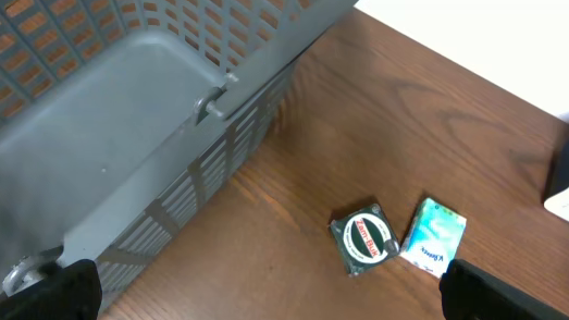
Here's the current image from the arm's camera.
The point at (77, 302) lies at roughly 8.7 cm from the camera.
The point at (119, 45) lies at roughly 46.5 cm from the camera.
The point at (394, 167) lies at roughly 46.9 cm from the camera.
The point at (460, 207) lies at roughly 46.0 cm from the camera.
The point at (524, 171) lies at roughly 49.1 cm from the camera.
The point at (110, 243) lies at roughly 14.5 cm from the camera.
